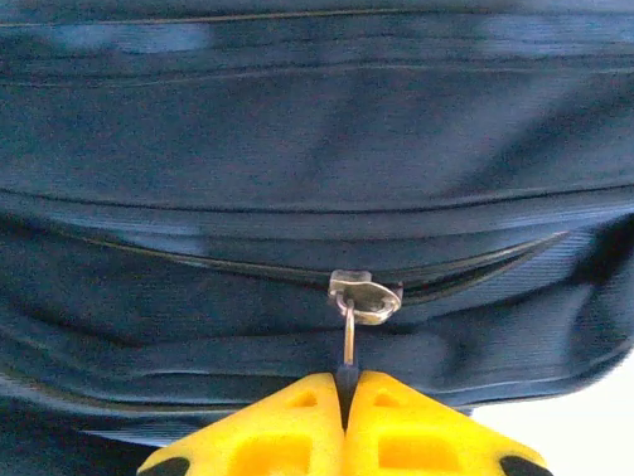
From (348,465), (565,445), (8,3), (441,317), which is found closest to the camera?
(348,465)

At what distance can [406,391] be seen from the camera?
0.272 ft

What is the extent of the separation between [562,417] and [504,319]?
0.111 metres

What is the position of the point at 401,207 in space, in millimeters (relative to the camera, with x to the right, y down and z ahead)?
(17, -6, 101)

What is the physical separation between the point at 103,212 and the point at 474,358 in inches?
3.57

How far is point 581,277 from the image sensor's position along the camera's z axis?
4.86 inches

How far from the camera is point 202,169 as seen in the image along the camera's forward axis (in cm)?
10.1

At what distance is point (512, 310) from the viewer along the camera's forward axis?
123 millimetres

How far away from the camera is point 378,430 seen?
0.071 metres

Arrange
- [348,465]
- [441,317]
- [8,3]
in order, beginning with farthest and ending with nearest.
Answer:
[441,317] > [8,3] > [348,465]

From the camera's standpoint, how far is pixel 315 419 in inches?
2.90

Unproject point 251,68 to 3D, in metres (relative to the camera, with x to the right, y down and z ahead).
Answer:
(-0.014, -0.035, 0.103)

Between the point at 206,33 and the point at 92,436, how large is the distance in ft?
0.327

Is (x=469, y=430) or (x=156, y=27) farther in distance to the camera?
(x=156, y=27)

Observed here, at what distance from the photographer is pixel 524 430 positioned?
0.646 ft

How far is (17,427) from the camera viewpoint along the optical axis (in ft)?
0.389

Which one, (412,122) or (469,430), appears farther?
(412,122)

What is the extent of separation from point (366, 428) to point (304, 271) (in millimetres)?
44

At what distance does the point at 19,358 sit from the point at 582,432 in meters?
0.207

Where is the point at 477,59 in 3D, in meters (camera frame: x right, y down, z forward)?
(0.035, -0.039, 0.105)

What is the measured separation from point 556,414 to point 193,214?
0.177 meters

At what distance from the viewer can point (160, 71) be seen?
0.340 feet

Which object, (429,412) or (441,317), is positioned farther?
(441,317)
